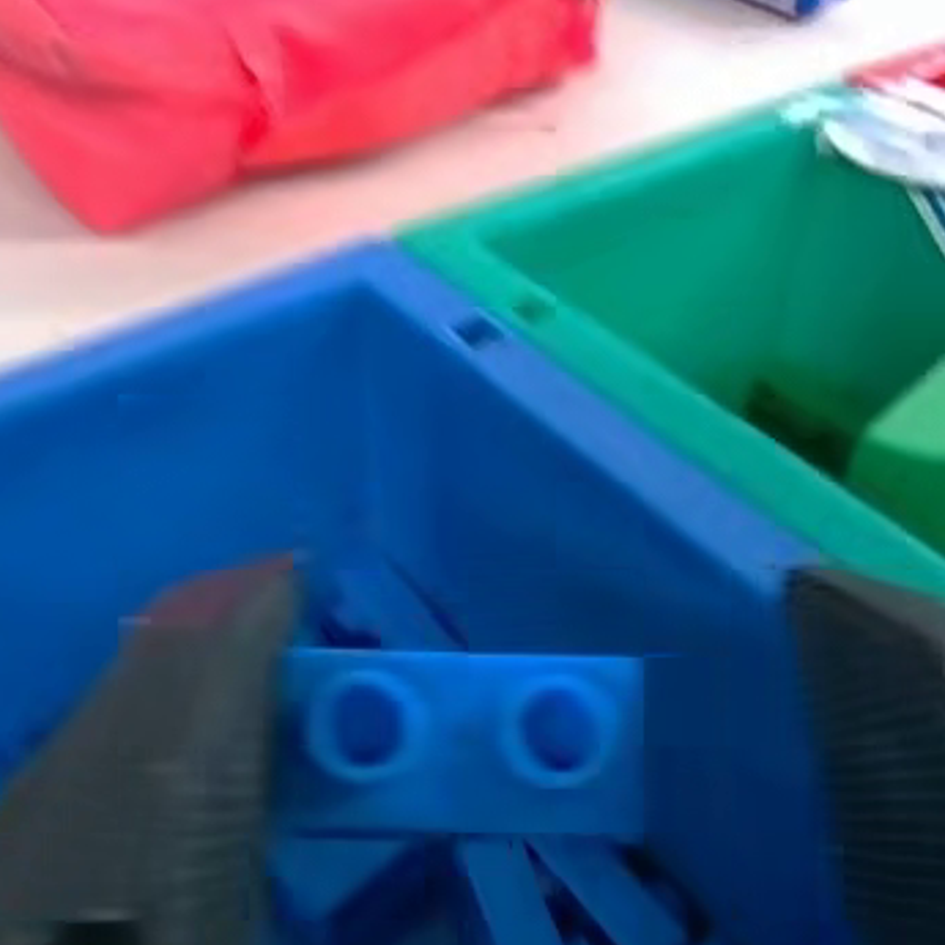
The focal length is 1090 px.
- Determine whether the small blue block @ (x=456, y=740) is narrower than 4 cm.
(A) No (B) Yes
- B
